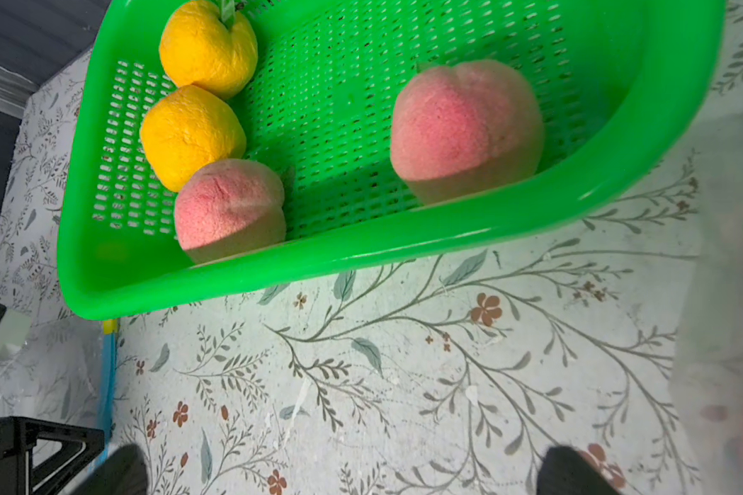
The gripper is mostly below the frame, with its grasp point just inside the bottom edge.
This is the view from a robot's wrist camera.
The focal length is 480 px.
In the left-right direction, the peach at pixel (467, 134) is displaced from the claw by 0.046 m to the right.
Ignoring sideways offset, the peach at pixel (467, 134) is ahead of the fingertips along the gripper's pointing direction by 0.122 m.
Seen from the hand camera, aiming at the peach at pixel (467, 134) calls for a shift up.
